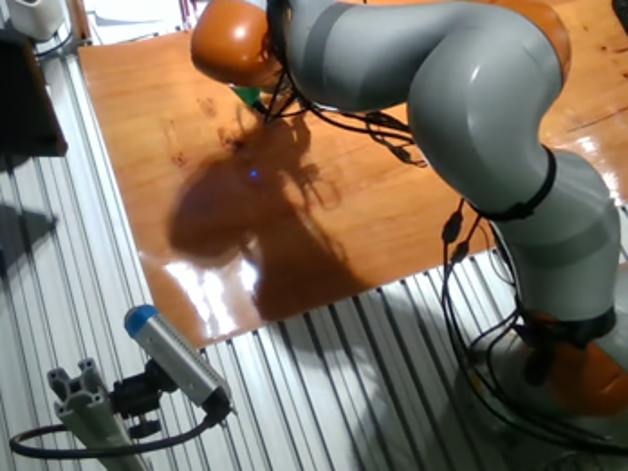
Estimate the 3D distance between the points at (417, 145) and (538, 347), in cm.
30.4
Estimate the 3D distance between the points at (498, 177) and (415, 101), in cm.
11.4
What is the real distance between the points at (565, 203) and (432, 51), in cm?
22.0
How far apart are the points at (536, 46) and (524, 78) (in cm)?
4.1
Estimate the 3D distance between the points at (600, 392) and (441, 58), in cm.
43.2
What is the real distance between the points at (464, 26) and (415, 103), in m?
0.101
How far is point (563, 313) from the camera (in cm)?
92.7
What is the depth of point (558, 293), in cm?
92.3
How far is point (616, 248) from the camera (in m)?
0.925
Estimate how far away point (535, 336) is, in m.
0.963
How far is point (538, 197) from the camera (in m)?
0.859
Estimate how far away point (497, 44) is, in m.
0.825
